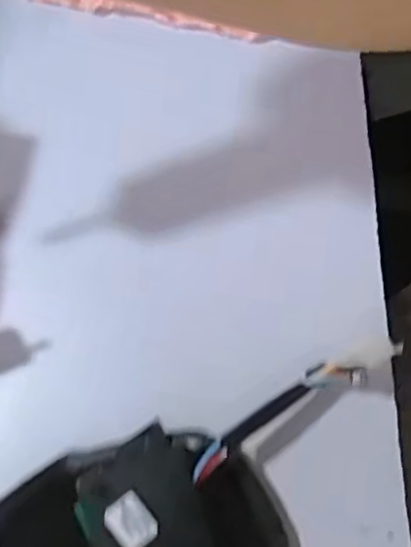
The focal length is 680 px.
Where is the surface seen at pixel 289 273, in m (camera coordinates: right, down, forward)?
(0.044, 0.000, 0.355)

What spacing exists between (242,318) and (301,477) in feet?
0.279

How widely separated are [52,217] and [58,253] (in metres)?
0.021

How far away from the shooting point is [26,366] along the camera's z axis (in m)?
0.364

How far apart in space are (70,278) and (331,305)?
0.453 ft

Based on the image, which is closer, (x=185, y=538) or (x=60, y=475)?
(x=185, y=538)

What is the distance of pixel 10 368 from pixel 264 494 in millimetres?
145

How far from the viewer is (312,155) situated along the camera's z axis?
0.381 metres

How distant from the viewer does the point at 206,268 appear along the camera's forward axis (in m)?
0.360

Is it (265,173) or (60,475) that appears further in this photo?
(265,173)

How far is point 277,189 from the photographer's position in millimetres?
376

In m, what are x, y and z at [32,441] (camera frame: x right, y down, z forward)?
(-0.085, 0.084, 0.351)

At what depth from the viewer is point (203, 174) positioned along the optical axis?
380 mm

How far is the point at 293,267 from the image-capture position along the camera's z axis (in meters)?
0.356

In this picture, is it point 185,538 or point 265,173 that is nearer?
point 185,538

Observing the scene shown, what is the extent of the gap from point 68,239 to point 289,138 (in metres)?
0.133

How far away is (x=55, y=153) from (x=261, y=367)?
0.164 m

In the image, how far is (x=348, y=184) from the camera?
37.2 centimetres

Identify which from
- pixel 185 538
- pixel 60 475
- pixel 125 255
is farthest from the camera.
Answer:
pixel 125 255

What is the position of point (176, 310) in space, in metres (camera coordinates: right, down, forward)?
(-0.014, 0.019, 0.357)

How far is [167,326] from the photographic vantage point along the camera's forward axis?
1.167 ft

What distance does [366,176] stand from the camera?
0.375 m

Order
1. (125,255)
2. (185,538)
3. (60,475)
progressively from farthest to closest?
(125,255)
(60,475)
(185,538)
